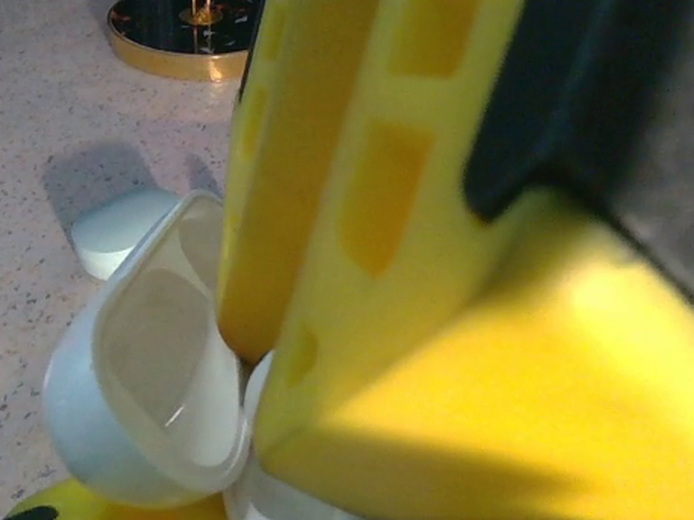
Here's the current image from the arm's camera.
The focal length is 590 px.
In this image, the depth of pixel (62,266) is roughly 30 centimeters.
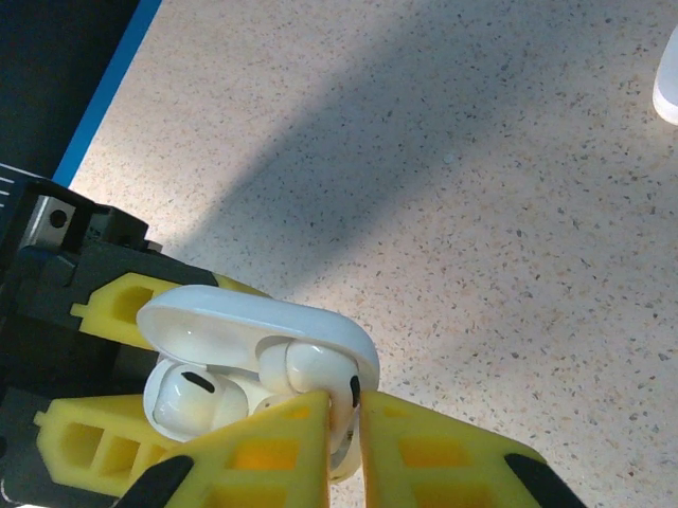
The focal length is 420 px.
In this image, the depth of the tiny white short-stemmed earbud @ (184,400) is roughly 10 centimeters.
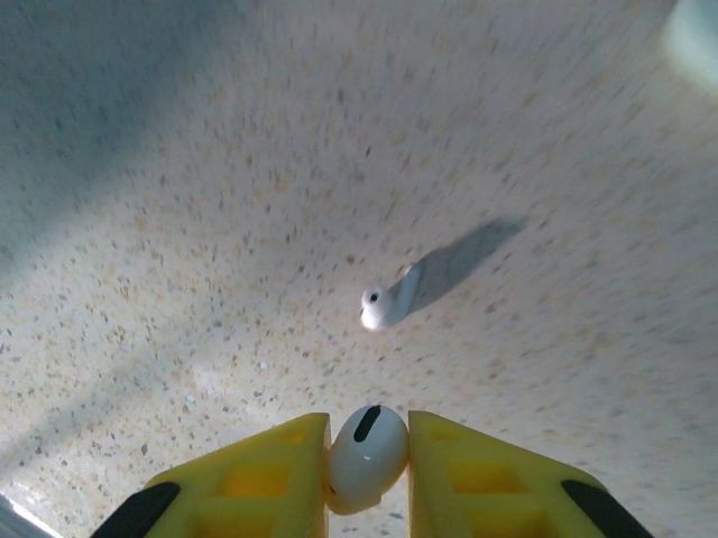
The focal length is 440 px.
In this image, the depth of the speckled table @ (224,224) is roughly 21 centimeters.
